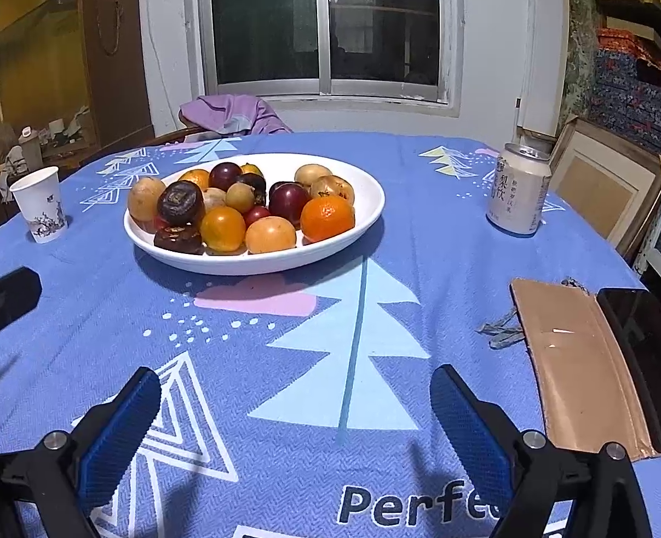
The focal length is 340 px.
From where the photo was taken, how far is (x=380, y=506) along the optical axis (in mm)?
123

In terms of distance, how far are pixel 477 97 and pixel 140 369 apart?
5.035 ft

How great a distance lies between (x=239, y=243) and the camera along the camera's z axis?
10.48 inches

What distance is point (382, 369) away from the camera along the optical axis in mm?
191

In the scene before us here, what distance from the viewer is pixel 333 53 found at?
1.264 m

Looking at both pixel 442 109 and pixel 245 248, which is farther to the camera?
pixel 442 109

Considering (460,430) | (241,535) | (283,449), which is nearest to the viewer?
(460,430)

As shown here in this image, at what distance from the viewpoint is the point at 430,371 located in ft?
0.620

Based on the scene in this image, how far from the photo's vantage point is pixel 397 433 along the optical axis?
156 millimetres

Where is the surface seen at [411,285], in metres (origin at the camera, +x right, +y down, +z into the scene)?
(0.063, 0.013, 0.256)

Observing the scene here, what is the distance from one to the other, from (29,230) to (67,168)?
32.22 inches

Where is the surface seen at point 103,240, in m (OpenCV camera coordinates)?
(-0.247, -0.033, 0.309)

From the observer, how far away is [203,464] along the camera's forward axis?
136 mm

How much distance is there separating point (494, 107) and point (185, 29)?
1375mm

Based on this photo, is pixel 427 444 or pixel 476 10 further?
pixel 476 10

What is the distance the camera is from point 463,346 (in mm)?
203

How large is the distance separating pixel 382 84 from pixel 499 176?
124.4 centimetres

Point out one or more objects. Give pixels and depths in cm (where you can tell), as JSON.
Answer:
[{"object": "drink can", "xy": [517, 191], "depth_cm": 30.6}, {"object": "white plate", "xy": [366, 224], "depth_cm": 26.1}, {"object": "tan case", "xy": [574, 361], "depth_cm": 18.0}, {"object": "paper cup", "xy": [40, 210], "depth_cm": 28.9}, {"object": "phone", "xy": [654, 367]}]
